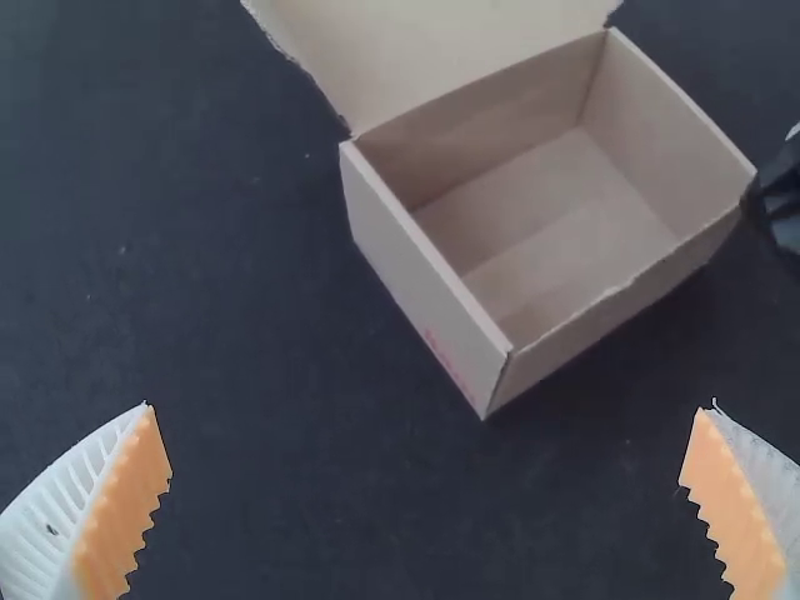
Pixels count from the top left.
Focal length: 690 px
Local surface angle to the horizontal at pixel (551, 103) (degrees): 90°
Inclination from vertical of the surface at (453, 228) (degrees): 89°
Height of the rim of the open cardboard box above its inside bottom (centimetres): 9.0 cm
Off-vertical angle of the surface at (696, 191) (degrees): 1°
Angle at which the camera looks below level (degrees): 65°
